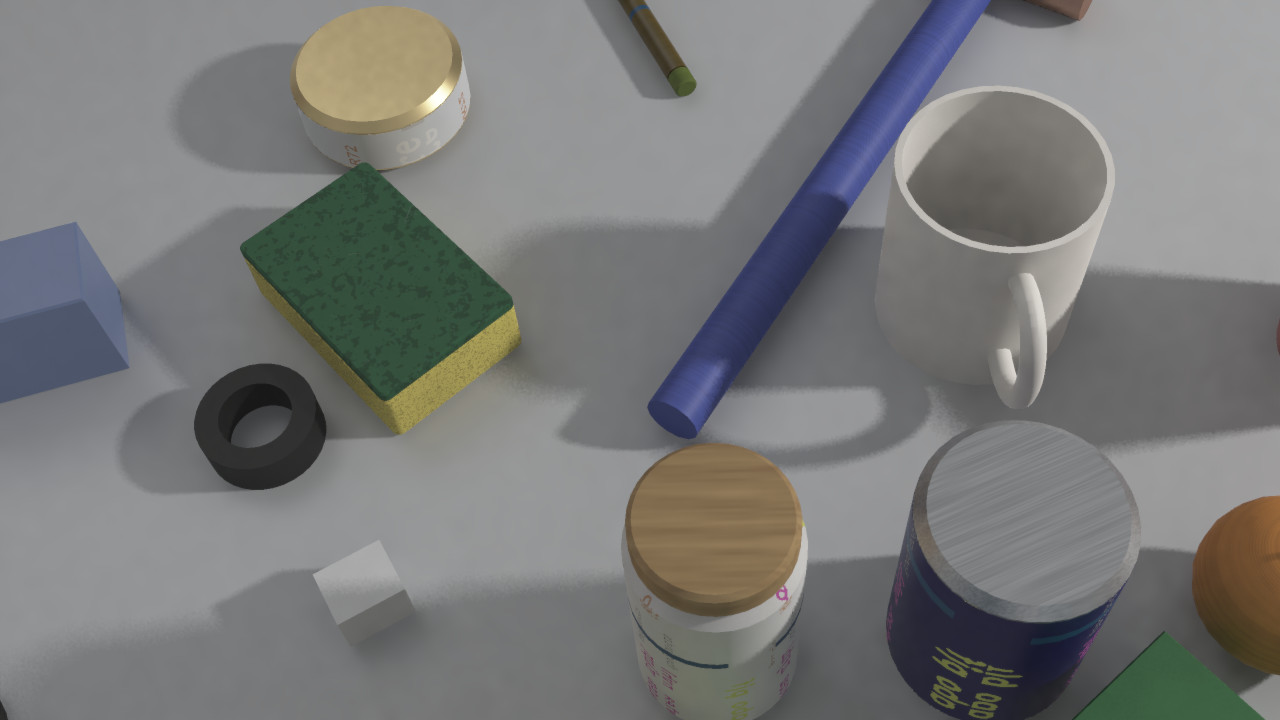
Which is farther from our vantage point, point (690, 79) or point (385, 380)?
point (690, 79)

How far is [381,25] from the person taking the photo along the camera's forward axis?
0.715 m

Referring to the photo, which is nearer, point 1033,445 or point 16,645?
point 1033,445

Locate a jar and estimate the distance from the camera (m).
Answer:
(715, 581), 0.452 m

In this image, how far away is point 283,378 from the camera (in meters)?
0.625

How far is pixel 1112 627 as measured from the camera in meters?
0.563

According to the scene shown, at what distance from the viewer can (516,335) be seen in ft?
2.101

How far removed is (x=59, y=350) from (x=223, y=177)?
12.9 cm

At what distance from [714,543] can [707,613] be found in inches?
0.88

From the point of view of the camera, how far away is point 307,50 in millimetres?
708

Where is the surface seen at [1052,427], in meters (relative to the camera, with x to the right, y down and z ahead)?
(0.141, 0.023, 0.491)

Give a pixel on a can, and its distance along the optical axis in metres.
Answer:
(381,87), 0.692 metres

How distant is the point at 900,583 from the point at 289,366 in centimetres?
29.7

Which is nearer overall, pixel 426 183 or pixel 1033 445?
pixel 1033 445

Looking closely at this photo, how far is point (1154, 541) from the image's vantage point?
1.908 ft

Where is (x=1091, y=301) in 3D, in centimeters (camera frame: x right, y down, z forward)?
(20.3, -2.6, 64.5)

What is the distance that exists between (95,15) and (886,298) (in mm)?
461

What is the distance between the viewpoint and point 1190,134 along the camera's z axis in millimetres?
694

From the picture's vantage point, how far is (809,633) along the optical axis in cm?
56.9
